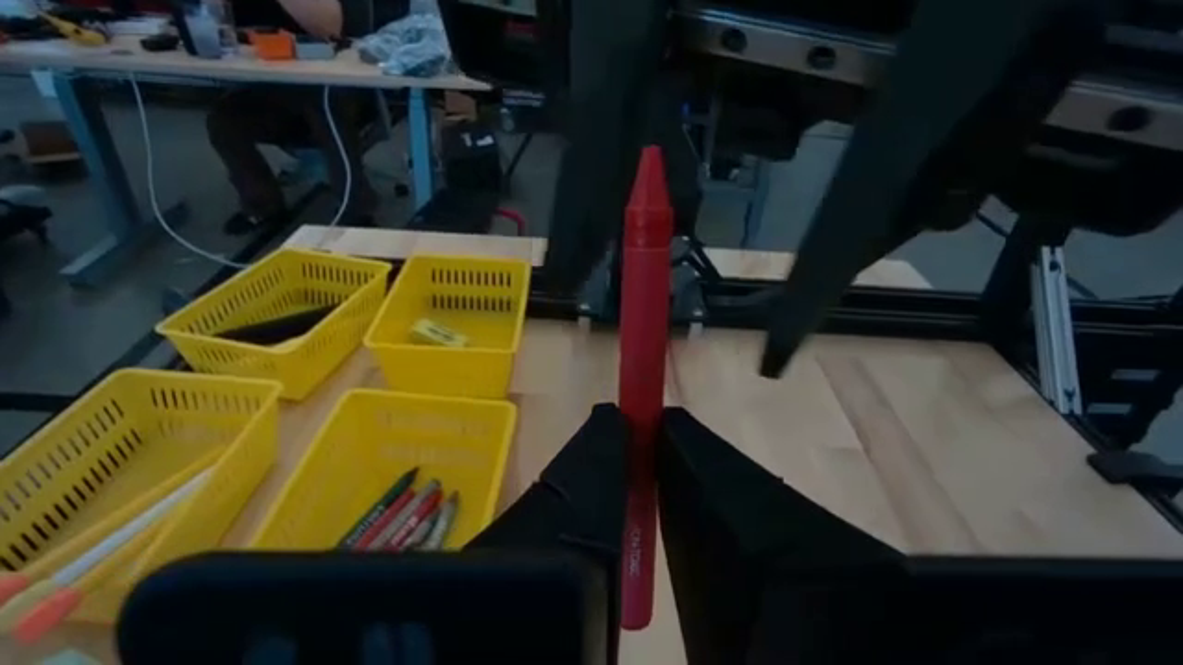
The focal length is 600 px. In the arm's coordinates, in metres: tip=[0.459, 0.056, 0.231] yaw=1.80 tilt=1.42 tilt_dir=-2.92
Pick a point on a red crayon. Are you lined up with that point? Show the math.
Red crayon: pixel (640, 370)
Spot straight below the gripper: (650, 442)
Error right in the picture ≈ -0.002 m
Error up in the picture ≈ -0.001 m
Picture right, in the arm's axes = (cos(yaw), sin(yaw)) = (cos(1.80), sin(1.80)) = (-0.227, 0.974)
Picture up, in the arm's axes = (-sin(yaw), cos(yaw)) = (-0.974, -0.227)
Move = error right · picture right + error up · picture up = -0.002 · (-0.227, 0.974) + (-0.001) · (-0.974, -0.227) = (0.001, -0.002) m
Goal = tip + move = (0.459, 0.056) + (0.001, -0.002) = (0.460, 0.054) m
Distance to move = √(0.001² + (-0.002)²) = 0.002 m
Lined up (within 0.02 m)? 0.002 < 0.02, so yes
